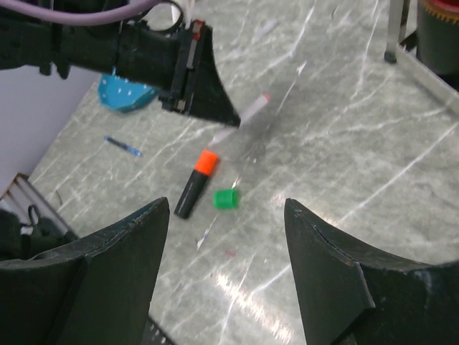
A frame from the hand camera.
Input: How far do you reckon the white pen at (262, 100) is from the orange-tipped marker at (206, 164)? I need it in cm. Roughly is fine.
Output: About 12 centimeters, straight-line.
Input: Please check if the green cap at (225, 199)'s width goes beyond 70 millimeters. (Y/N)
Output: N.
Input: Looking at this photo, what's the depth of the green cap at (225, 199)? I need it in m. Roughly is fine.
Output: Its depth is about 0.38 meters.
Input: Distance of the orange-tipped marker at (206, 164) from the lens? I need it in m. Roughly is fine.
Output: 0.42 meters, roughly.
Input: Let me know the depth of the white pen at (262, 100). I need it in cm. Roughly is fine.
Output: It's roughly 41 centimeters from the lens.
